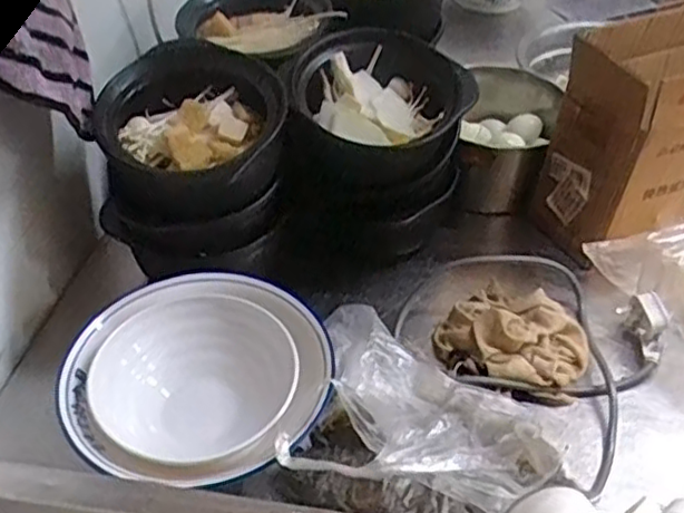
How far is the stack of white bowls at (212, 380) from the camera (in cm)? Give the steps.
Edges: (58, 375), (334, 375)
Real span ≈ 23.8 cm
Span in pixels = 334 - 58 = 276 px
Focal length ≈ 730 px
Depth = focal length * real span / span in pixels = 730 * 23.8 / 276 = 62.9 cm
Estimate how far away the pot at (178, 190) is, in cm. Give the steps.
Edges: (92, 120), (285, 120)
Real span ≈ 18.4 cm
Span in pixels = 285 - 92 = 193 px
Depth = focal length * real span / span in pixels = 730 * 18.4 / 193 = 69.6 cm
